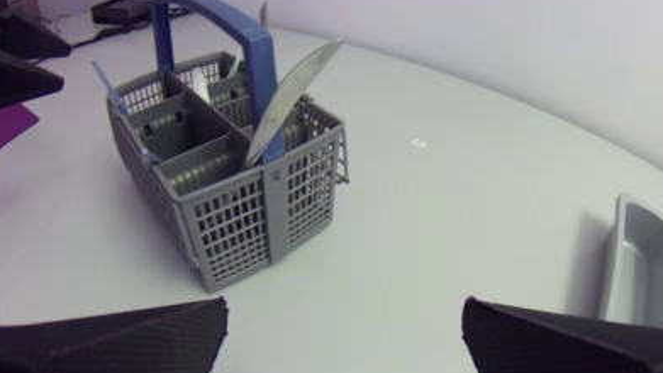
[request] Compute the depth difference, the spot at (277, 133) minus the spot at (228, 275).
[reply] -5.5 centimetres
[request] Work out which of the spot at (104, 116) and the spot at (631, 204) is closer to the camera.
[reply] the spot at (631, 204)
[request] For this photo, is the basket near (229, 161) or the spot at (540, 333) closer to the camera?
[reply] the spot at (540, 333)
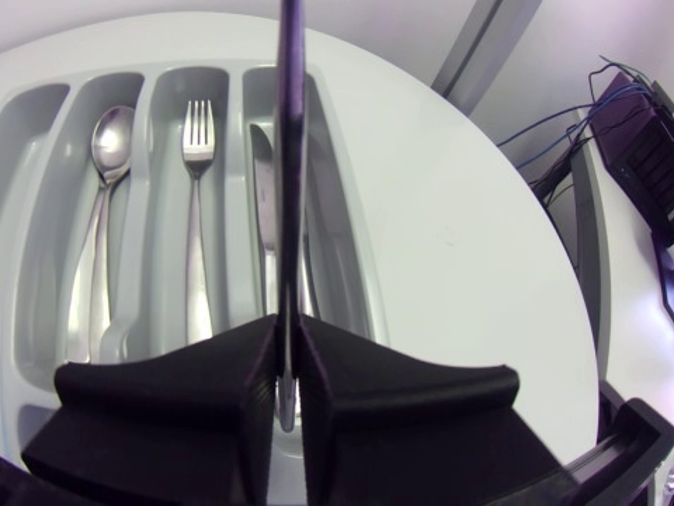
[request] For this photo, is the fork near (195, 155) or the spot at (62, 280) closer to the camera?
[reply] the spot at (62, 280)
